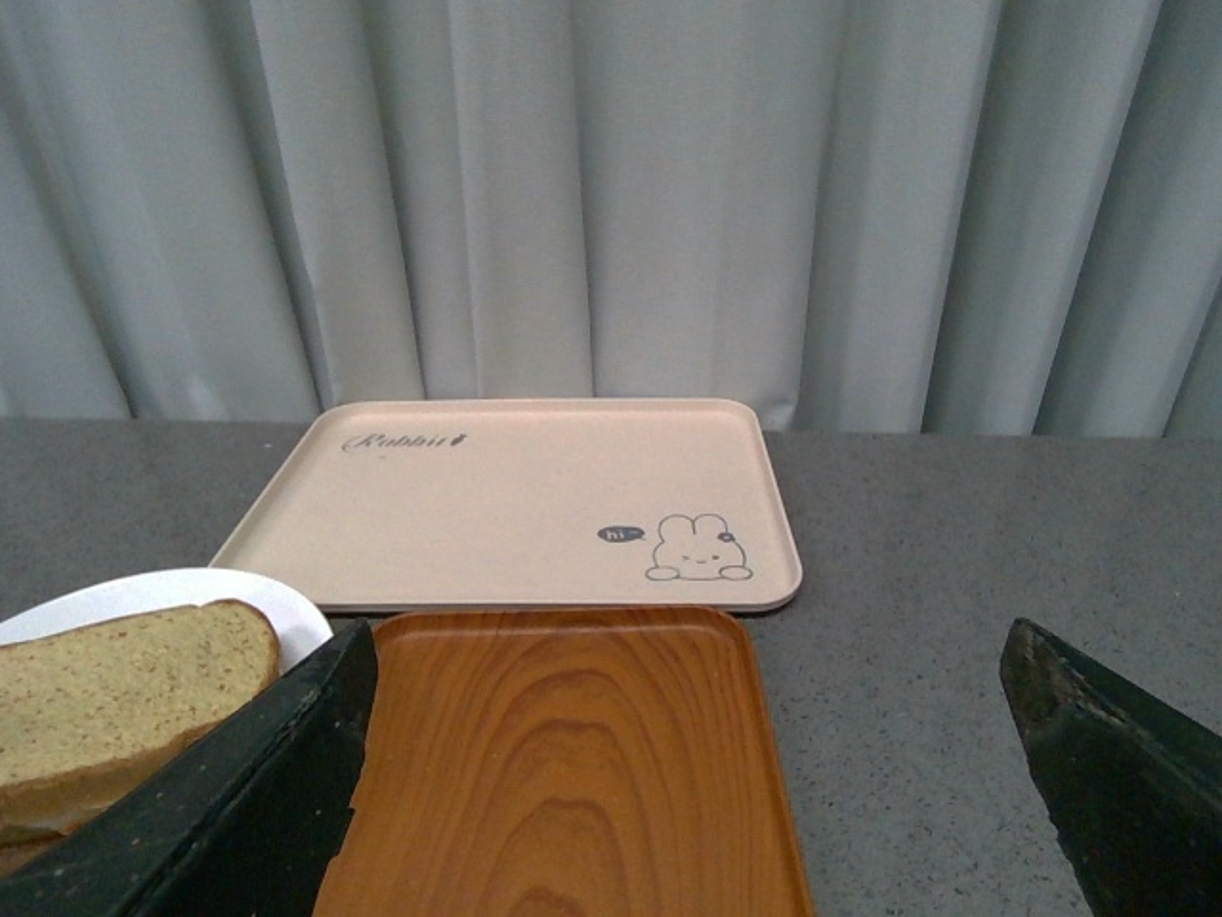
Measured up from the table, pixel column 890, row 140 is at 23.3 centimeters.
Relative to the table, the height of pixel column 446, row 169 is 21.5 centimeters.
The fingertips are 24.7 centimeters off the table.
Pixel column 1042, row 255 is 14.9 centimeters above the table.
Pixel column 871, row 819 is 0.0 centimeters above the table.
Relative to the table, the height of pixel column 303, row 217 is 18.7 centimeters.
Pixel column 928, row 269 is 13.9 centimeters above the table.
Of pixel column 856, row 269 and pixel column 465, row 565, pixel column 856, row 269 is higher.
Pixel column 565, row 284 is 12.8 centimeters above the table.
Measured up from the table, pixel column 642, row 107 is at 25.6 centimeters.
